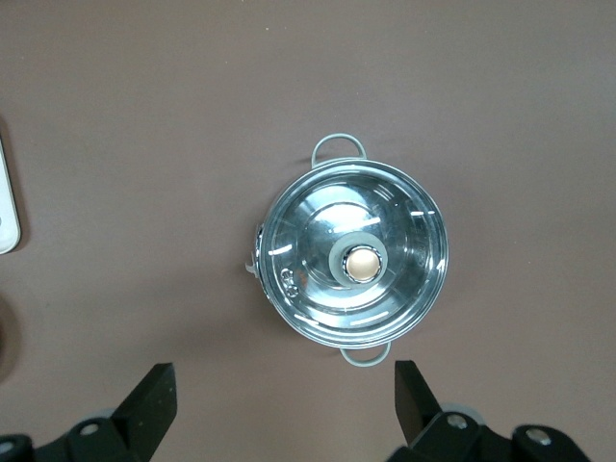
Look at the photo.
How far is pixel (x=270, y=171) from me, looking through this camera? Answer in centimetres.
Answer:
I'd say 57.9 cm.
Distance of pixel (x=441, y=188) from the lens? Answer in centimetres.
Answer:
About 59.5 cm.
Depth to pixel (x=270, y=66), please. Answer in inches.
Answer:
It's about 22.2 in away.
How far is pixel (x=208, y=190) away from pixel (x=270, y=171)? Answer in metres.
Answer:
The distance is about 0.101 m.
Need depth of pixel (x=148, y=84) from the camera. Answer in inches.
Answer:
The depth is 21.9 in.
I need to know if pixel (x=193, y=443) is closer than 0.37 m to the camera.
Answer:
no
